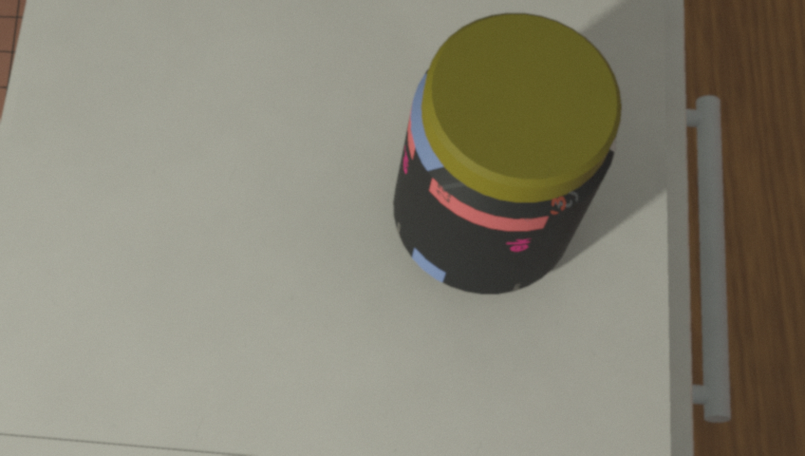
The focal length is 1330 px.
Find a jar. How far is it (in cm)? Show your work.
Pixel: (504, 151)
Opposite edges: (411, 107), (593, 198)
Apparent size = √((593 − 411)² + (198 − 107)²) = 203 px
Real size ≈ 6.7 cm
Distance from the camera = focal length × real size ÷ apparent size = 1330 × 6.7 ÷ 203 = 43.9 cm
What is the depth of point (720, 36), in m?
1.792
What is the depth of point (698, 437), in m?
1.566
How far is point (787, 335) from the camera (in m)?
1.627
